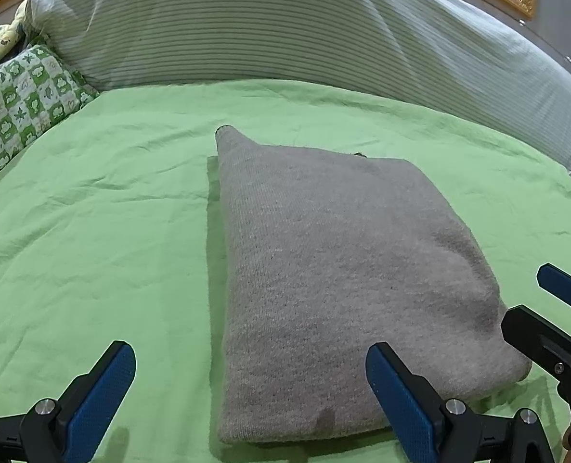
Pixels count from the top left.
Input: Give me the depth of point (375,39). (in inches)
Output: Close to 19 inches.
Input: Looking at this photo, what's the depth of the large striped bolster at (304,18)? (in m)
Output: Close to 0.44 meters.
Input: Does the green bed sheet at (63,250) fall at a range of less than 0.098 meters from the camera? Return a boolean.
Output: false
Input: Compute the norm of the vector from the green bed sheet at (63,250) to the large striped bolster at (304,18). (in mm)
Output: Somewhere around 525 millimeters.
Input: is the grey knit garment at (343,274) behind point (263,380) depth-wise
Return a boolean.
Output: true
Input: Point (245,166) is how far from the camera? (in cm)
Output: Looks like 27 centimeters.
